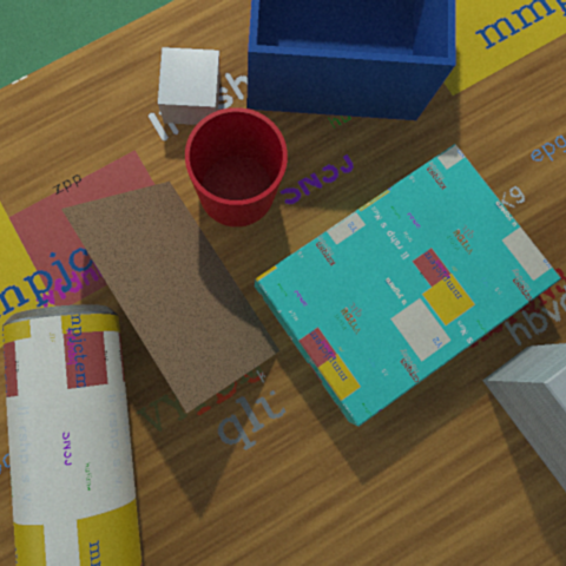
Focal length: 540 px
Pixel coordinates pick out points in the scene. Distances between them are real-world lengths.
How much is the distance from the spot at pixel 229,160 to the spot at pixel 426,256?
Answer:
About 117 mm.
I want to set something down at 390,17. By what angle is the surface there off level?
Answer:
About 0°.
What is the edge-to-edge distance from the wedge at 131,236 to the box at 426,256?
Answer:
About 7 mm.
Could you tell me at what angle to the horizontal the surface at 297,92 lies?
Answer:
About 90°.
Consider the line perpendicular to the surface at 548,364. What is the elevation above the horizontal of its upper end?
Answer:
About 0°.
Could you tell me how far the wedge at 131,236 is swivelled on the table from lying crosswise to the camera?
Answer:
About 56°.
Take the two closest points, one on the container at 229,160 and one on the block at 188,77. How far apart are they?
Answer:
About 18 mm.
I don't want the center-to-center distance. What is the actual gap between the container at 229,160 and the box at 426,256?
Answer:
About 27 mm.
